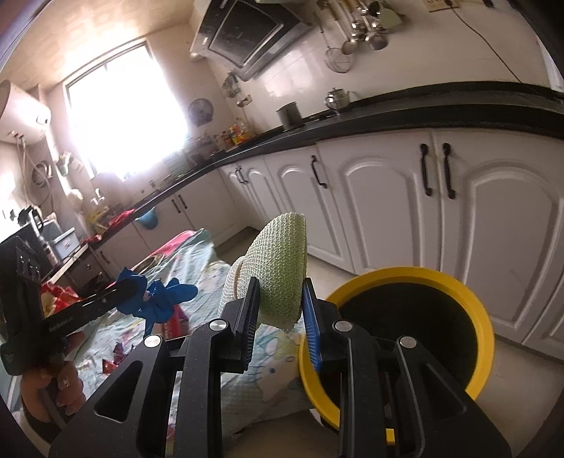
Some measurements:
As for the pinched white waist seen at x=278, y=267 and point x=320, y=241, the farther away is point x=320, y=241.
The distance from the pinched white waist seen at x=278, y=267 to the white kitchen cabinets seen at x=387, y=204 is 54.4 centimetres.
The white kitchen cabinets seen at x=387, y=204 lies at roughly 56.1 centimetres from the camera.
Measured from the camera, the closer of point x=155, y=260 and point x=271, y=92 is point x=155, y=260.
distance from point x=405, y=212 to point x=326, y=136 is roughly 31.6 centimetres
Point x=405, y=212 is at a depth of 52.1 centimetres.
